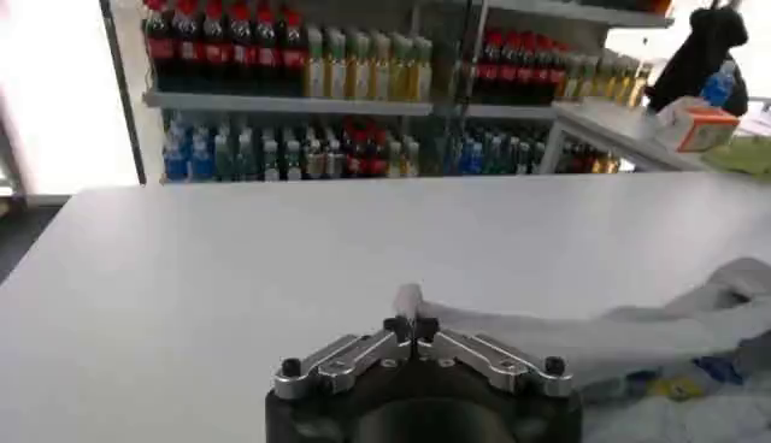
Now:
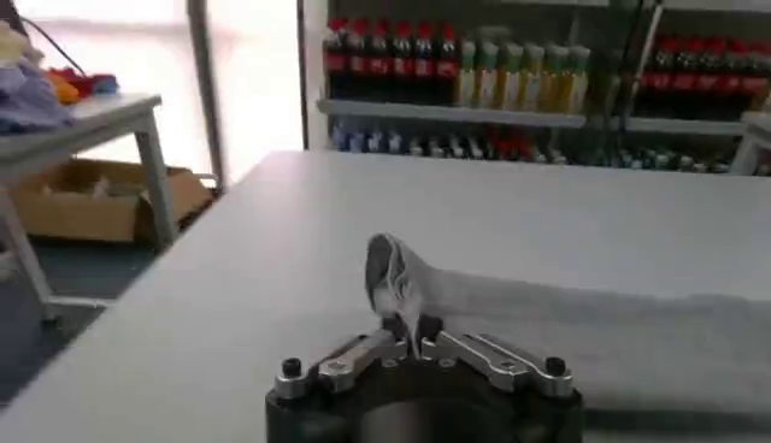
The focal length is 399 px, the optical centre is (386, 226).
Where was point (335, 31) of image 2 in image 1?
[156, 11]
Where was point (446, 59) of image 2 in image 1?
[293, 48]
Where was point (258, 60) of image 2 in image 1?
[51, 34]
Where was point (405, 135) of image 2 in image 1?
[255, 127]
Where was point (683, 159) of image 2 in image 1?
[512, 140]
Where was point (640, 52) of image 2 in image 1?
[473, 45]
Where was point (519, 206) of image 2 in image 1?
[383, 236]
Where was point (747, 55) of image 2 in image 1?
[551, 51]
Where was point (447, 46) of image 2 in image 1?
[292, 33]
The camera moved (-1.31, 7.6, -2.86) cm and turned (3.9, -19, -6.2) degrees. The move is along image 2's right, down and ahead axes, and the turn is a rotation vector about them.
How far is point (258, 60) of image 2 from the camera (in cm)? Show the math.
Same point in image 1: (51, 34)
Lens distortion: small
Corrected for the turn = (51, 34) rotated by (-3.9, 19, 6.2) degrees = (254, 74)
Parallax in y = 74 - 60 = 14 px
Pixels from centre = 74 - 226 = -152 px
Depth = (focal length · move down - pixels from centre · move ahead) / parallax = (399 · 7.6 - (-152) · (-2.86)) / 14 = (3032.4 - 434.72) / 14 = 2597.68 / 14 = 185.5 cm
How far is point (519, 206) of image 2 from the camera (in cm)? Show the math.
Same point in image 1: (383, 236)
Lens distortion: small
Corrected for the turn = (383, 236) rotated by (-3.9, 19, 6.2) degrees = (517, 272)
Parallax in y = 272 - 206 = 66 px
Pixels from centre = 272 - 226 = 46 px
Depth = (focal length · move down - pixels from centre · move ahead) / parallax = (399 · 7.6 - 46 · (-2.86)) / 66 = (3032.4 - (-131.56)) / 66 = 3163.96 / 66 = 47.9 cm
